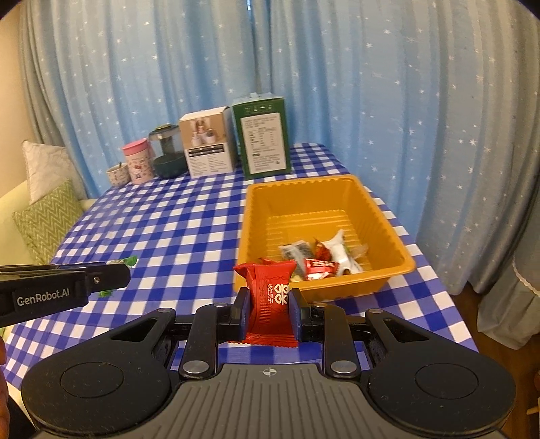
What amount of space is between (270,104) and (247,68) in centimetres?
32.3

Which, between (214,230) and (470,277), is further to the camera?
(470,277)

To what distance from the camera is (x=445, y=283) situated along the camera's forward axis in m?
1.055

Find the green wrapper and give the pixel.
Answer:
(127, 261)

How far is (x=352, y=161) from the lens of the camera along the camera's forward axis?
0.915 meters

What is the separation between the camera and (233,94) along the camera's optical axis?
750 millimetres

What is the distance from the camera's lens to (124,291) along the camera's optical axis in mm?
371

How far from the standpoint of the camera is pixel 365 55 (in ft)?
2.139

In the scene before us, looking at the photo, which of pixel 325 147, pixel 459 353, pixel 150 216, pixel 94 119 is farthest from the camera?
pixel 94 119

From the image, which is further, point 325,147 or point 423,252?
point 423,252

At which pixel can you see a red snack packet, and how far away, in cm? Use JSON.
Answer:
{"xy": [272, 301], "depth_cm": 13.9}

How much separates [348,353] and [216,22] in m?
0.930

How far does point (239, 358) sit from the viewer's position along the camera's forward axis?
26.6 centimetres

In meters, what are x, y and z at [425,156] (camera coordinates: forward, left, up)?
(0.842, -0.627, 0.309)

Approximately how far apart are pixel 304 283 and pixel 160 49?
3.388 ft

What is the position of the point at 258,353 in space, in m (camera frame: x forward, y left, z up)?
(0.270, 0.012, -0.138)

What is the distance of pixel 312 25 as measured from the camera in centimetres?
63.8

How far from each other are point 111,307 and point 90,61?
1205 millimetres

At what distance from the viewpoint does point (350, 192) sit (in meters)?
0.457
